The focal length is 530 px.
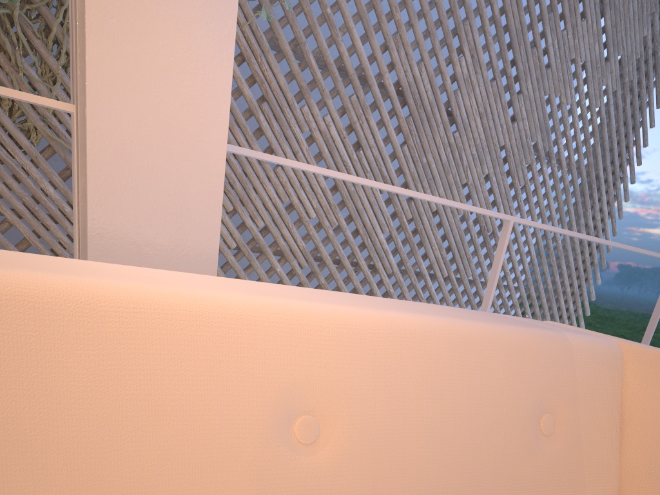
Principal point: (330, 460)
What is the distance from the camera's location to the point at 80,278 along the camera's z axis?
0.29m

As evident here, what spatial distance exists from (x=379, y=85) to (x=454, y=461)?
2681 mm

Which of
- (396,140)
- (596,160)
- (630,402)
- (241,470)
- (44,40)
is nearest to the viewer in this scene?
(241,470)

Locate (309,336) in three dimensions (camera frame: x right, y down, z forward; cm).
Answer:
(-1, -8, 35)

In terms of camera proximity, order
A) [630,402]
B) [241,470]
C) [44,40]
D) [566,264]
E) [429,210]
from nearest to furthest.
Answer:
[241,470]
[630,402]
[44,40]
[429,210]
[566,264]

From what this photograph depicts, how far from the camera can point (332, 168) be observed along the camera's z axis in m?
2.38

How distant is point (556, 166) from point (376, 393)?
3525 mm

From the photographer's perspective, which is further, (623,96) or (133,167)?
(623,96)

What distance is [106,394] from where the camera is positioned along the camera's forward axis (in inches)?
11.4

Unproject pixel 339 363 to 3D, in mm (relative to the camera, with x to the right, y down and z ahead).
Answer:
(7, -66, 360)

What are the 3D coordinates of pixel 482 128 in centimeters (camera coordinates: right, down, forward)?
(79, -172, 275)

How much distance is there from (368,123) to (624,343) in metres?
2.35

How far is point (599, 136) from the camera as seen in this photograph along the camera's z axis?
328 cm

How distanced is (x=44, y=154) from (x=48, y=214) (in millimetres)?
200

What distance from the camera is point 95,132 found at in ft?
1.81

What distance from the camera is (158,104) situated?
57cm

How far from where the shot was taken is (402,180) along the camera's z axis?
393cm

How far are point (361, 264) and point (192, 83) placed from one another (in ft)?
7.22

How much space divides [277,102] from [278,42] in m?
0.20

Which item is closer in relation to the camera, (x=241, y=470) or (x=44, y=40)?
(x=241, y=470)

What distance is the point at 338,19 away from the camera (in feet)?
10.8

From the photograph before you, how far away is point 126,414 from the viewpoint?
295 millimetres

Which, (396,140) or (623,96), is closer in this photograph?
(396,140)
